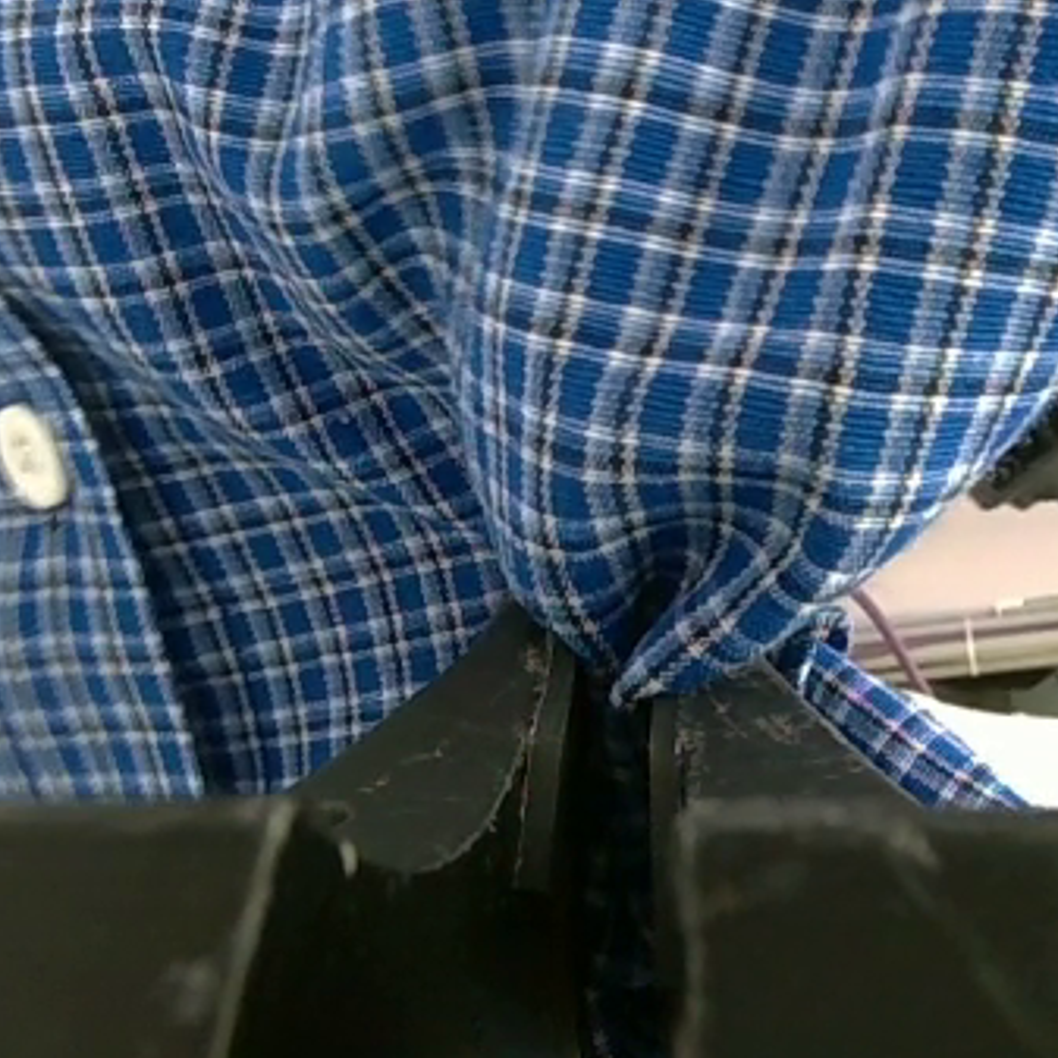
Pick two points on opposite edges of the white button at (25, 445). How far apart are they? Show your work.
Physical span ≈ 1.2 cm
Edge pixels: (12, 405), (46, 509)
Span in pixels = √((46 - 12)² + (509 - 405)²) = 109 px
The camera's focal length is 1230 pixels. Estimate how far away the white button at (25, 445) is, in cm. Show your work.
Depth = focal length × physical span / span in pixels = 1230 × 1.2 / 109 = 13.5 cm
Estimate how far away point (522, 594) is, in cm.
10.4
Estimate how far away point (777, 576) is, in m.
0.098
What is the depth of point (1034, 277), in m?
0.091
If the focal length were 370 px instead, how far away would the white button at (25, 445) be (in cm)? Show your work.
Depth = focal length × physical span / span in pixels = 370 × 1.2 / 109 = 4.1 cm
